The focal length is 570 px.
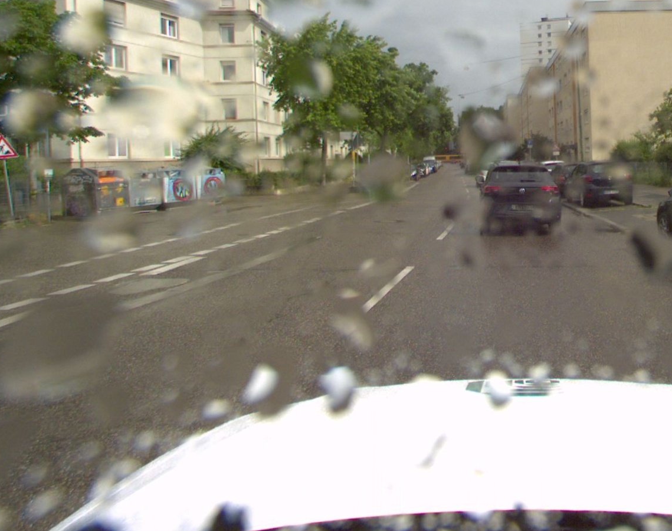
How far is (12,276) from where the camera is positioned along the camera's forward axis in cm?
1076

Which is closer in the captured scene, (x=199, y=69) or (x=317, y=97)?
(x=317, y=97)

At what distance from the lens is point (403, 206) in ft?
64.8

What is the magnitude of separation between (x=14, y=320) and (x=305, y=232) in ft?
22.9

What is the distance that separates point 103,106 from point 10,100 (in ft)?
67.8

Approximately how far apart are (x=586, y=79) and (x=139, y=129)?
1472 inches

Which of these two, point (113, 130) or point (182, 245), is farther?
point (113, 130)

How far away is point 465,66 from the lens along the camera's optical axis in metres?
42.0

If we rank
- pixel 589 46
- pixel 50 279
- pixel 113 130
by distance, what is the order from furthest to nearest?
1. pixel 589 46
2. pixel 113 130
3. pixel 50 279

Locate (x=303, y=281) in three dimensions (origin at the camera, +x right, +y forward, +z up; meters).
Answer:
(-0.35, 8.35, -0.19)

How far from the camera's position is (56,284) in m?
9.53

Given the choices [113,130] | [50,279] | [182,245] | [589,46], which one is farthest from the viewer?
[589,46]

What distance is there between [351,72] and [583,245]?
24875mm

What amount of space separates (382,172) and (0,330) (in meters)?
59.7

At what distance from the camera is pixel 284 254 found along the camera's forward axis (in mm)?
10449

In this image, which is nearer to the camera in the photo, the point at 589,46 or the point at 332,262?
the point at 332,262

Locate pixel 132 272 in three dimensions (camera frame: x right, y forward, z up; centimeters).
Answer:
(-280, 982, -3)

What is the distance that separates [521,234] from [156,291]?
6617 millimetres

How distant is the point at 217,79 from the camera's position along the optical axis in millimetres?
48745

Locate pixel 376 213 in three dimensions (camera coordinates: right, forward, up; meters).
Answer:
(1.26, 17.56, 1.52)

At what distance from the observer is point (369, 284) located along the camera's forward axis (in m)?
7.65

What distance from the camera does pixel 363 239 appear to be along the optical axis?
12.2 m

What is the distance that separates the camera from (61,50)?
866 inches
